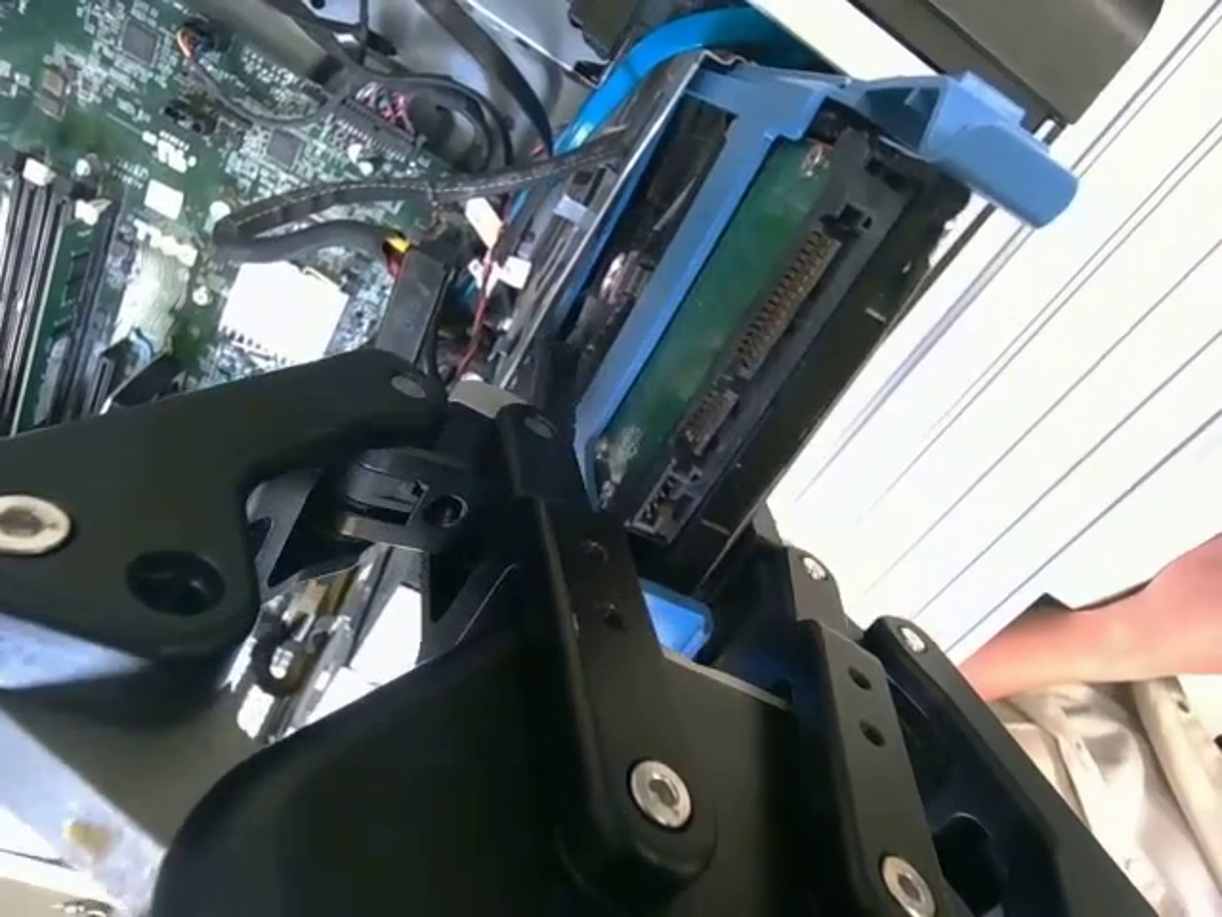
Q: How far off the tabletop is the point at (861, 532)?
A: approximately 0 millimetres
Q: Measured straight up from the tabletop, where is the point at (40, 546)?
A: approximately 290 millimetres
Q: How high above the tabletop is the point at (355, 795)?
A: approximately 301 millimetres
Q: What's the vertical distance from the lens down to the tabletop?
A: approximately 338 millimetres
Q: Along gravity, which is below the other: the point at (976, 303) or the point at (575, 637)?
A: the point at (976, 303)
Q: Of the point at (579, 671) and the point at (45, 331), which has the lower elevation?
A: the point at (45, 331)
